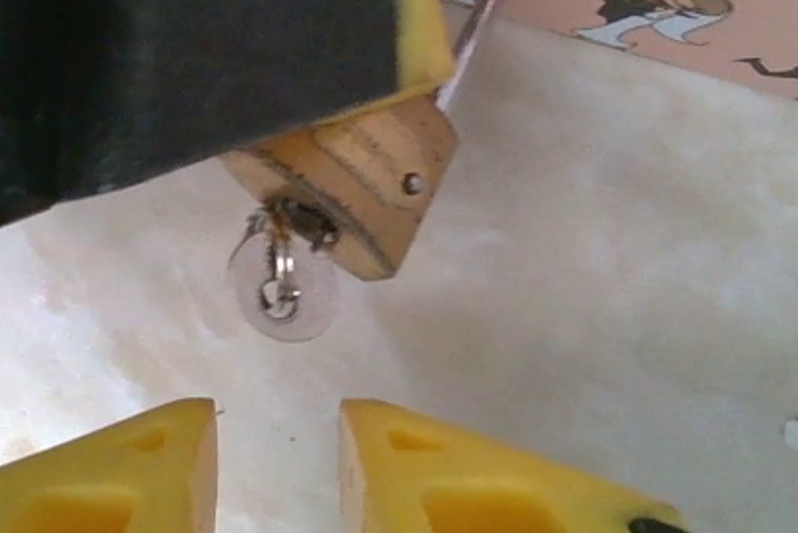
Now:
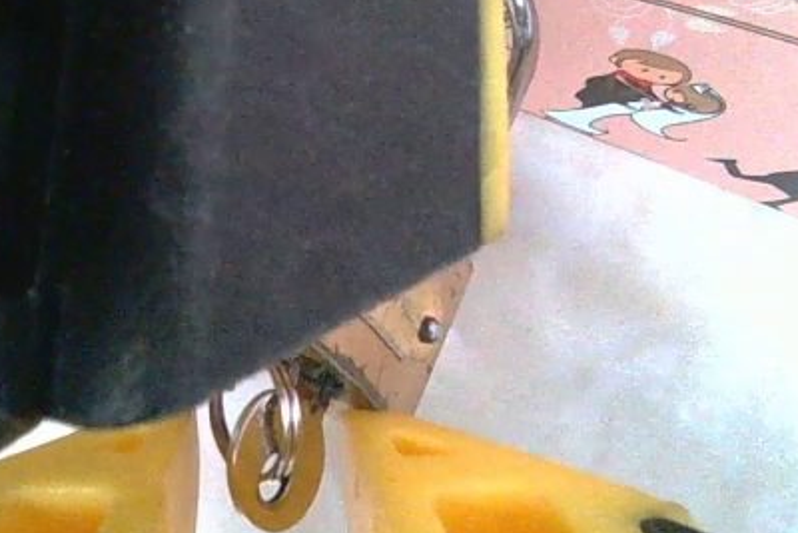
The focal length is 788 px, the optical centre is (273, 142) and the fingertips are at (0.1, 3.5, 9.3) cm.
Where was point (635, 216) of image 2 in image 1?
[670, 120]
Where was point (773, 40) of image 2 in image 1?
out of view
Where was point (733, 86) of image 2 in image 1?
out of view
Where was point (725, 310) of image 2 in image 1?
[766, 202]
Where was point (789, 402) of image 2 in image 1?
out of view
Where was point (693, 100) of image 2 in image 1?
[702, 4]
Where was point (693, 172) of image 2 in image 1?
[723, 75]
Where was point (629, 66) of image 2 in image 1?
out of view
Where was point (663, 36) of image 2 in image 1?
out of view
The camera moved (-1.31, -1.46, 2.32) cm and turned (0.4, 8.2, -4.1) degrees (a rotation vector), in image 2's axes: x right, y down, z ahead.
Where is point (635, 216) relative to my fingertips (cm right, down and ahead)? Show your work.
In image 1: (670, 120)
Lens distortion: small
With the camera's turn undone = (670, 120) rotated by (-0.4, -8.2, 4.1) degrees = (538, 150)
Parallax in x = 538 - 635 = -97 px
Pixels from centre = 538 - 273 = 265 px
Depth = (focal length · move right - pixels from centre · move ahead) / parallax = (788 · (-1.31) - 265 · 2.32) / (-97) = (-1032.28 - 614.8) / (-97) = -1647.08 / (-97) = 17.0 cm
Right of the camera = (x - centre x) · depth / focal length = (635 - 273) · 17.0 / 788 = 7.8 cm
Down from the camera = (y - centre y) · depth / focal length = (216 - 142) · 17.0 / 788 = 1.6 cm
From the fingertips = (right, down, depth) - fingertips = (7.8, 1.6, 17.0) - (0.1, 3.5, 9.3) = (7.7, -1.9, 7.7) cm
Between the fingers? no
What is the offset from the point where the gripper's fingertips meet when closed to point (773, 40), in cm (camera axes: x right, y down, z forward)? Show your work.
In image 1: out of view, so can't triangulate
Depth by eye ≈ 11.7 cm
Right of the camera = (x - centre x) · depth / focal length = (773 - 273) · 11.7 / 788 = 7.4 cm
Down from the camera = (y - centre y) · depth / focal length = (40 - 142) · 11.7 / 788 = -1.5 cm
From the fingertips = (right, down, depth) - fingertips = (7.4, -1.5, 11.7) - (0.1, 3.5, 9.3) = (7.3, -5.0, 2.4) cm
Between the fingers? no
